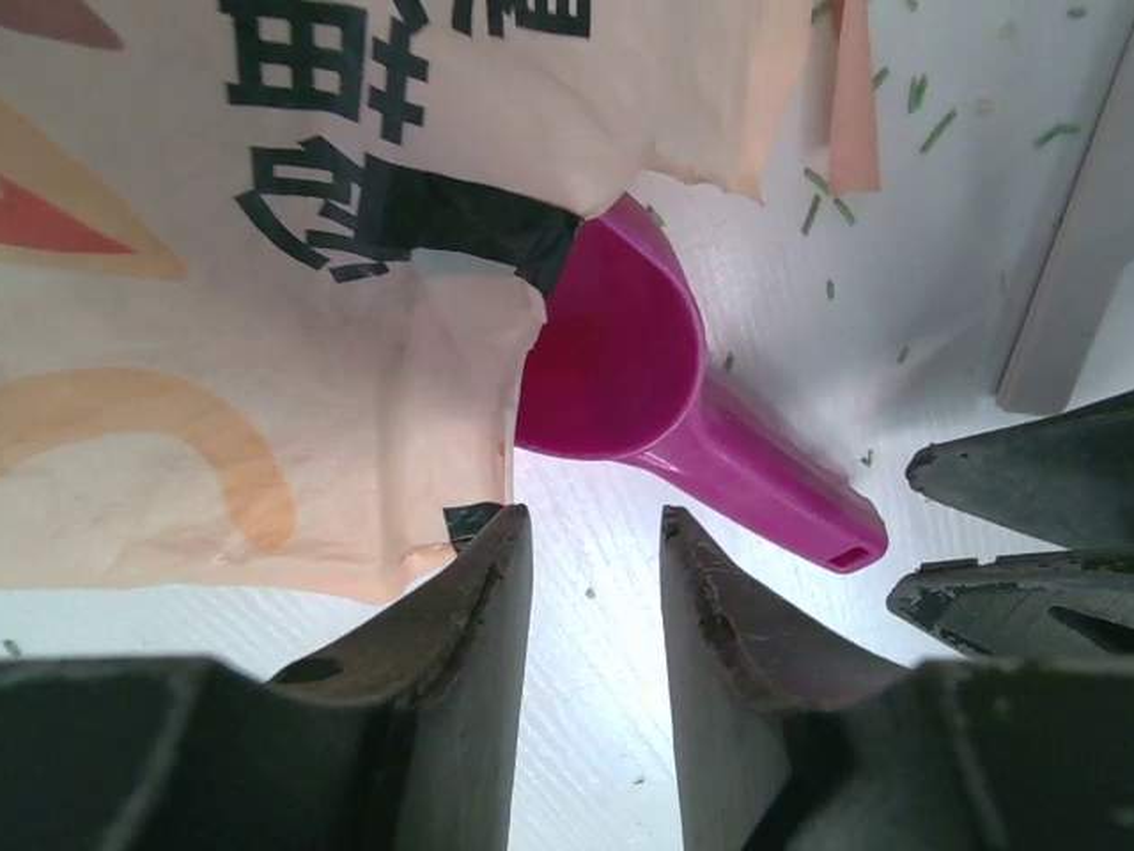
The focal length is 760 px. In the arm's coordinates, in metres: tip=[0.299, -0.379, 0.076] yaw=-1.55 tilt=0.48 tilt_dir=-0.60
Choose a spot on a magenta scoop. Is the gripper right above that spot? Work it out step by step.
Magenta scoop: pixel (628, 403)
Spot straight below the gripper: (560, 452)
Gap right in the image ~ 0.015 m
Gap up in the image ~ 0.012 m
Image right, in the arm's axes = (cos(yaw), sin(yaw)) = (cos(-1.55), sin(-1.55)) = (0.021, -1.000)
Image up, in the arm's axes = (-sin(yaw), cos(yaw)) = (1.000, 0.021)
Move = gap right * image right + gap up * image up = 0.015 * (0.021, -1.000) + 0.012 * (1.000, 0.021) = (0.012, -0.015) m
New position = tip + move = (0.299, -0.379) + (0.012, -0.015) = (0.311, -0.394) m
Distance to move = sqrt(0.012**2 + (-0.015)**2) = 0.019 m
Lined up (within 0.02 m)? 0.019 < 0.02, so yes
